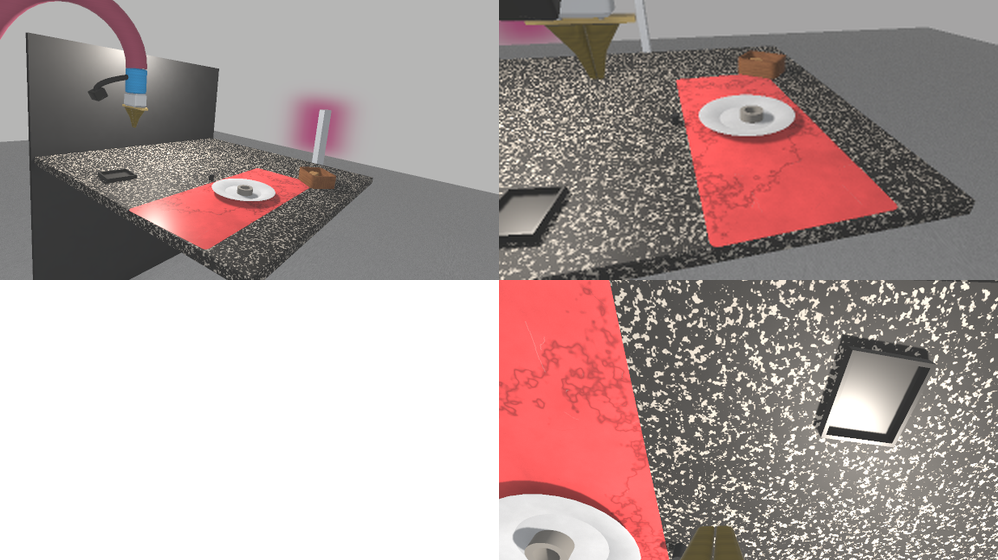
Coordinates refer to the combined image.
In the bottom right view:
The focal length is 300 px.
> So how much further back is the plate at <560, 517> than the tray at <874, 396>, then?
67 mm
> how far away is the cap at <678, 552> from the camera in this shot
393 mm
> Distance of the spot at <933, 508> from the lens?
390 mm
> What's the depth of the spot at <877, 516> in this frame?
393 mm
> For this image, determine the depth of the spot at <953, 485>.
370 mm
